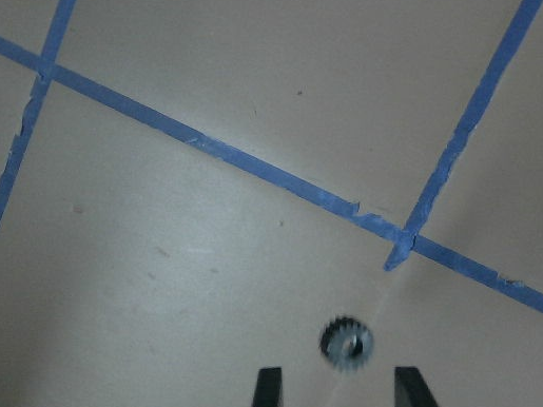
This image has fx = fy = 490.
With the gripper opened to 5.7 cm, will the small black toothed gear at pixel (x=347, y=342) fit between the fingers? Yes
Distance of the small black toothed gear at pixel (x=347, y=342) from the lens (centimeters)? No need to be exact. 30 cm
